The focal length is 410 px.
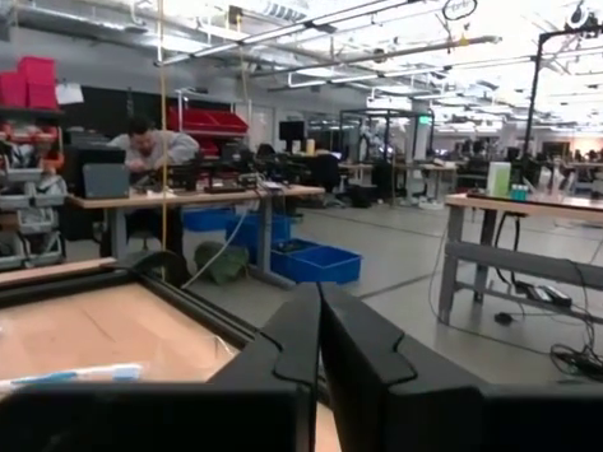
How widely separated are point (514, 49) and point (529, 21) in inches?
31.10

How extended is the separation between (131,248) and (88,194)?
72.8 centimetres

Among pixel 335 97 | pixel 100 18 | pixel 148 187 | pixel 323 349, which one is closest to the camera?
pixel 323 349

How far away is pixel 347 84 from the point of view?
18.160ft

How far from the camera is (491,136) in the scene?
5.482m

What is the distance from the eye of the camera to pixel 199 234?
153.93 inches

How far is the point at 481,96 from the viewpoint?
214.26 inches

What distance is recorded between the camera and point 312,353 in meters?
0.067

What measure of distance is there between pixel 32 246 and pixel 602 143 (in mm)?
5663

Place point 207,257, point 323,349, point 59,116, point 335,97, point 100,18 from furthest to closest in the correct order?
point 335,97, point 100,18, point 207,257, point 59,116, point 323,349

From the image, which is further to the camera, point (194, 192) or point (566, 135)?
point (566, 135)

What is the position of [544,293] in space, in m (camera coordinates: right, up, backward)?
(1.442, -0.402, -2.521)

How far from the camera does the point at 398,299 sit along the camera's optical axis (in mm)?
3028

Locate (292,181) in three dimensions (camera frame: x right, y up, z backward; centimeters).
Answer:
(-8.0, 36.3, -336.9)

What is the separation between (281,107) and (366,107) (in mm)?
1187

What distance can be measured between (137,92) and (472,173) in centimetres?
425.5

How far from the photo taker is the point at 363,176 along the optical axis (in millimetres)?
5888

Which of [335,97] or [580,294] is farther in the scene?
[335,97]

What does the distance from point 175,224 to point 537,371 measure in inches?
89.68

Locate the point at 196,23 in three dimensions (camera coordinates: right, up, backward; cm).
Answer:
(-118.3, 228.3, -456.0)

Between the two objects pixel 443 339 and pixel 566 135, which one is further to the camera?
pixel 566 135

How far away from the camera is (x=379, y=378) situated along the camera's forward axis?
62 mm

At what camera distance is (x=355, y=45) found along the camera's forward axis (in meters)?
5.351
